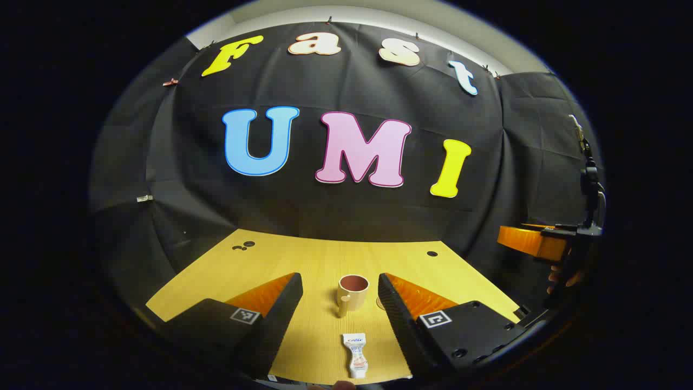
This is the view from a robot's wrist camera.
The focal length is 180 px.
sensor-to-point (292, 97) distance = 52 cm
sensor-to-wooden counter at (325, 260) distance = 62 cm
sensor-to-mug-style cup at (352, 292) distance = 35 cm
sensor-to-point (446, 173) distance = 67 cm
sensor-to-point (262, 215) distance = 70 cm
sensor-to-point (472, 214) distance = 76 cm
lens-to-point (490, 245) distance = 68 cm
